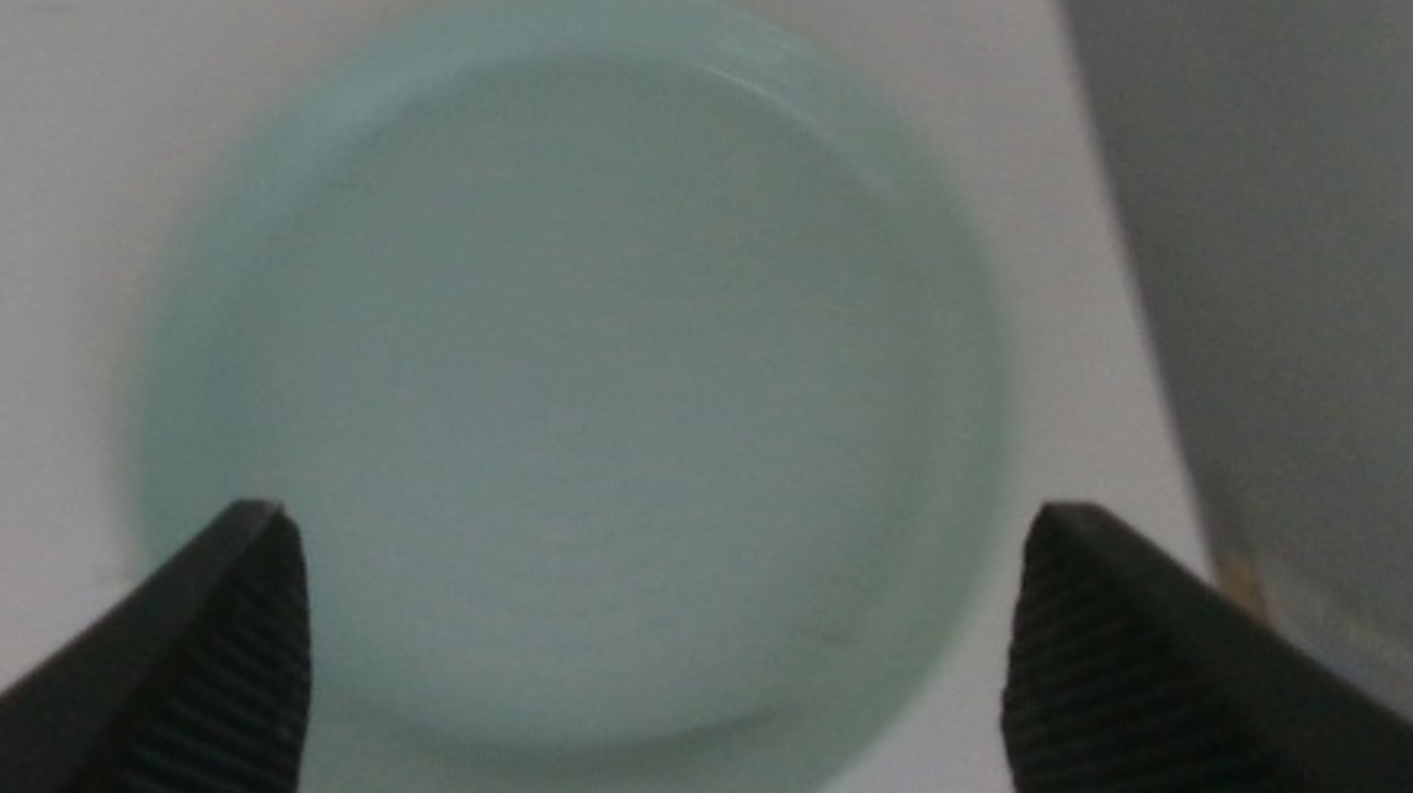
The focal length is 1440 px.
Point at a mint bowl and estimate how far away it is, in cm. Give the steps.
Position in the image: (577, 385)
Opposite edges: (132, 390), (1005, 390)
Span in the image = 1005 − 132 = 873 px
Actual span ≈ 19.0 cm
Depth = focal length × actual span / span in the image = 1440 × 19.0 / 873 = 31.3 cm
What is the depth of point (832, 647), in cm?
30.3
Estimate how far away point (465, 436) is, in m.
0.32
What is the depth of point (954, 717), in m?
0.30
